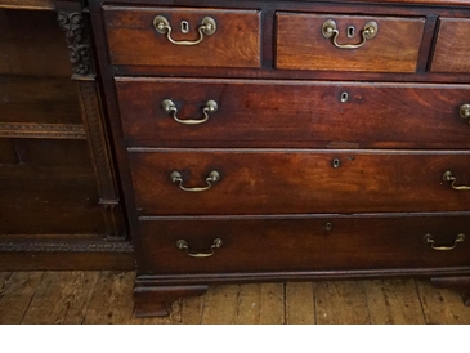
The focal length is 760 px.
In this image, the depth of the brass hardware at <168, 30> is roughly 1.5 m.
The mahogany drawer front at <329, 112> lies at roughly 1.7 m from the camera.
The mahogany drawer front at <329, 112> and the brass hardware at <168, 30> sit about 0.4 m from each other.
